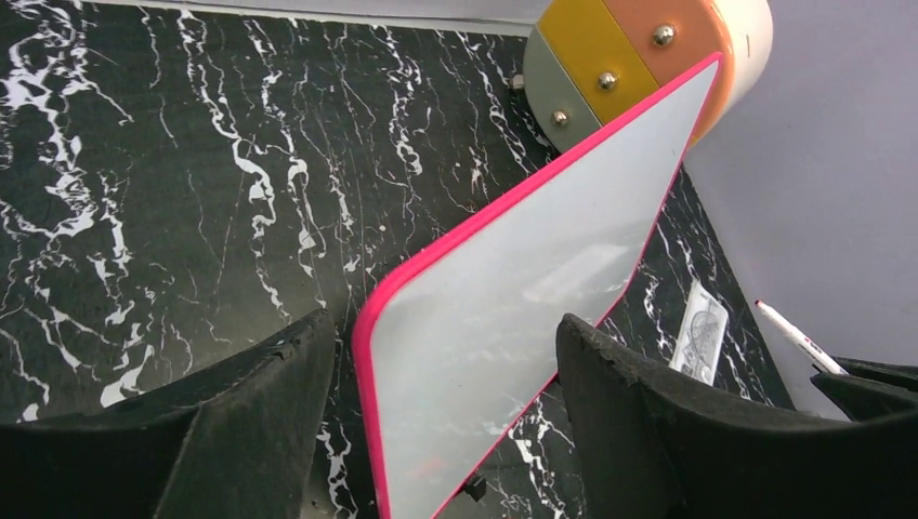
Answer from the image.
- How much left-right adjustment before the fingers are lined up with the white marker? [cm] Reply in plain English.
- From here, 26.3 cm to the right.
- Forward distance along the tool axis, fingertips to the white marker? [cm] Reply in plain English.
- 6.9 cm or so.
